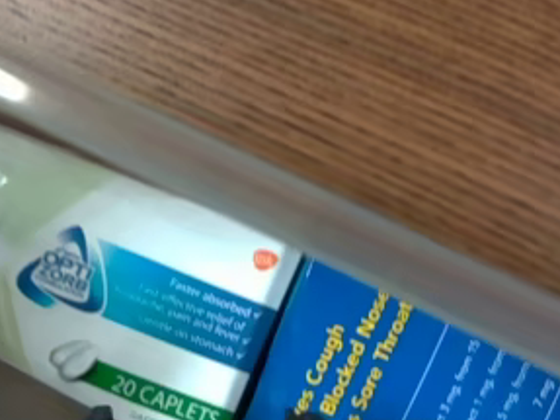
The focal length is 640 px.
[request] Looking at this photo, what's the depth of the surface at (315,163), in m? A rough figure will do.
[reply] Around 0.16 meters
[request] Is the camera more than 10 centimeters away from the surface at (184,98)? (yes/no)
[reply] Yes
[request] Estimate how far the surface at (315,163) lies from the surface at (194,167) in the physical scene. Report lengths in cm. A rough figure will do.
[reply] Around 3 centimeters
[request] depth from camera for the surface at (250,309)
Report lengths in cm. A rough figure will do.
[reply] Around 12 centimeters
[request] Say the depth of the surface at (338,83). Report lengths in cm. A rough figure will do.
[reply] Around 15 centimeters
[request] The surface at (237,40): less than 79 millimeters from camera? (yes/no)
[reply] No
